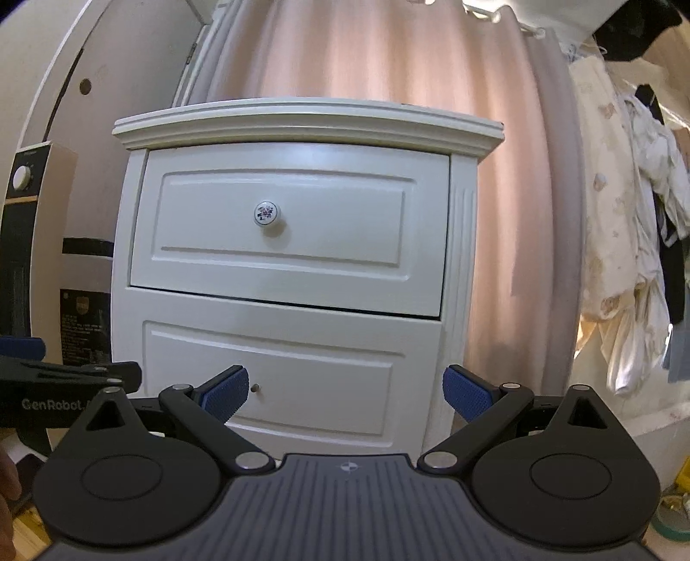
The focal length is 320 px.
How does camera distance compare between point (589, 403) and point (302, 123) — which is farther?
point (302, 123)

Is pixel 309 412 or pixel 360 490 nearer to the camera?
pixel 360 490

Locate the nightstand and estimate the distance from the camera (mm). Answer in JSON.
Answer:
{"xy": [285, 276], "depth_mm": 354}

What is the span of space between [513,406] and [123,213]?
1.545 feet

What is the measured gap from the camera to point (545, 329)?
2.521 feet

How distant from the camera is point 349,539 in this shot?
37 millimetres

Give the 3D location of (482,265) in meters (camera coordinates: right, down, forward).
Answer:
(0.379, -0.077, 0.830)

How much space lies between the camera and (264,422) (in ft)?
1.148

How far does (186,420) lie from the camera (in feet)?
0.221

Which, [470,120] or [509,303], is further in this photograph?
[509,303]

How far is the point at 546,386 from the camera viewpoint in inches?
30.88

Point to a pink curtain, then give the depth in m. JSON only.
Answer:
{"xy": [367, 56], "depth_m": 0.794}

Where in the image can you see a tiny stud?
(255, 387)

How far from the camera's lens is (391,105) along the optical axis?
312mm

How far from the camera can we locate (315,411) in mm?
346

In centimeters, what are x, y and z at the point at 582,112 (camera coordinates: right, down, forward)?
(76.8, -58.6, 69.9)

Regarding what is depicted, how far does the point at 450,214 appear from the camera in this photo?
1.129ft

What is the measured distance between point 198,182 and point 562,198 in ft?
3.053

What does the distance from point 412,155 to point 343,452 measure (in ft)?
1.170

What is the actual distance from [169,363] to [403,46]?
1.086 metres
